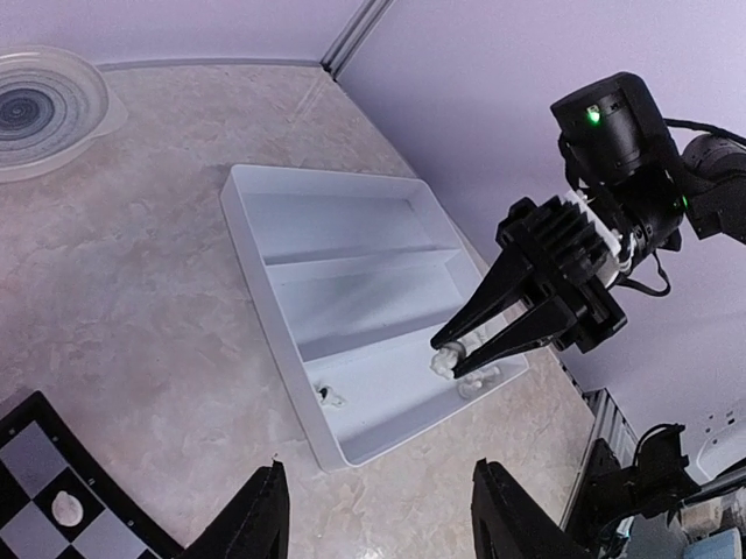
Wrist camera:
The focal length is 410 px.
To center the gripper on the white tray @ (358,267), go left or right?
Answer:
left
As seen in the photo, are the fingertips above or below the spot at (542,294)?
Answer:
below
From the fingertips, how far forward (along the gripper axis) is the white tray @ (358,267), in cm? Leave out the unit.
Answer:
30.1
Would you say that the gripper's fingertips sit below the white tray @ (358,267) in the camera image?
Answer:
yes
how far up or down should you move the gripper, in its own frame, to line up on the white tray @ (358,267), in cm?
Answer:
down by 7.7
